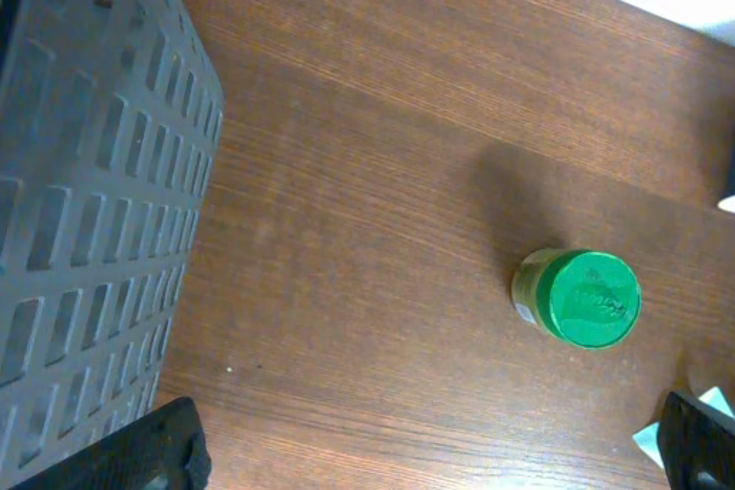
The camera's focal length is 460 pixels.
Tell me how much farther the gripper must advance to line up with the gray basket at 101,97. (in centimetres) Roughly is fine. 10
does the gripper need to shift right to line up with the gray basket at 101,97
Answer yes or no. No
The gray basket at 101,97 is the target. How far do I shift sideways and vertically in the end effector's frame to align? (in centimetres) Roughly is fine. left by 12, up by 5
